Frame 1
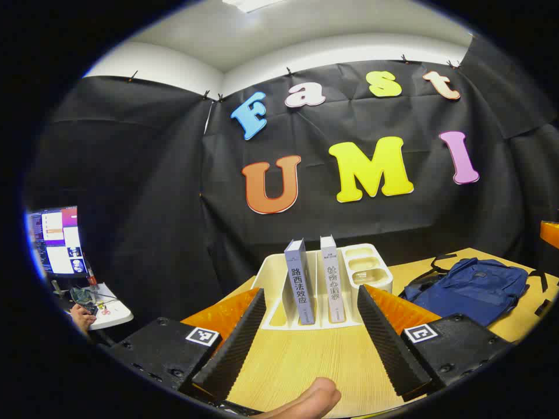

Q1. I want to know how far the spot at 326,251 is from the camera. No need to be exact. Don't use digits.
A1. three hundred seventy-four millimetres

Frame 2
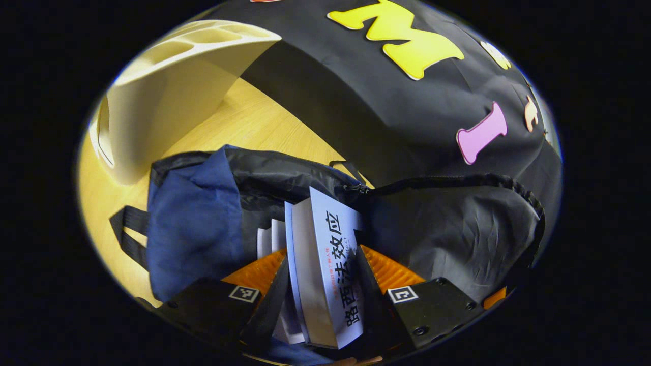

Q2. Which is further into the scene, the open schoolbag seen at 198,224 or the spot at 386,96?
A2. the spot at 386,96

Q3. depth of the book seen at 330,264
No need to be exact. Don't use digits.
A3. one hundred one millimetres

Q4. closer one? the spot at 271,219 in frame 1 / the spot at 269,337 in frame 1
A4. the spot at 269,337 in frame 1

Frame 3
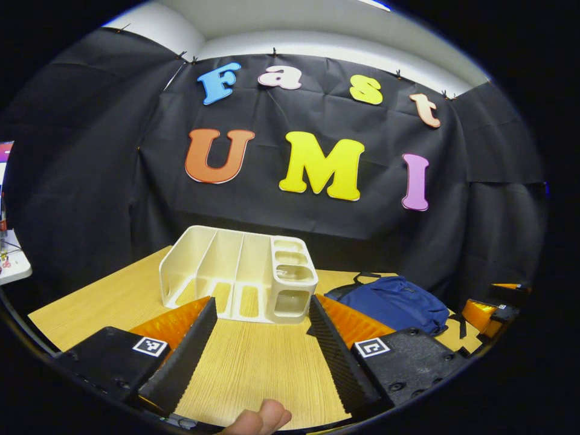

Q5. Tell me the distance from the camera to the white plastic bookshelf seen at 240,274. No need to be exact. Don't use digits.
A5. five hundred sixty-eight millimetres

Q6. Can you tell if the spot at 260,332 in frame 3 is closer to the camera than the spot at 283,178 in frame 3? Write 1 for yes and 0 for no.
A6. 1

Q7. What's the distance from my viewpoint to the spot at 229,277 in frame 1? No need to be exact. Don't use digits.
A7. nine hundred forty-five millimetres

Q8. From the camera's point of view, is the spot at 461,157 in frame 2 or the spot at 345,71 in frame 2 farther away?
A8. the spot at 461,157 in frame 2

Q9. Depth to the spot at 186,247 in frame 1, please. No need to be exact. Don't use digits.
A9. eight hundred thirty-three millimetres

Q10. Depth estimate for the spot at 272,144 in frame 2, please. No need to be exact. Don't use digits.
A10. three hundred five millimetres

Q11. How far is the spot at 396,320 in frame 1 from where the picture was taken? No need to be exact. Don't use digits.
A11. seventy-four millimetres

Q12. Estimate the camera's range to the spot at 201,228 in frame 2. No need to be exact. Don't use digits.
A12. one hundred nine millimetres

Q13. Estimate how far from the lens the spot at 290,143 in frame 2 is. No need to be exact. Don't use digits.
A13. three hundred fifty-three millimetres

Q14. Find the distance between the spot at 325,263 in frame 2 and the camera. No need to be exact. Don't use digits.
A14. ninety-seven millimetres

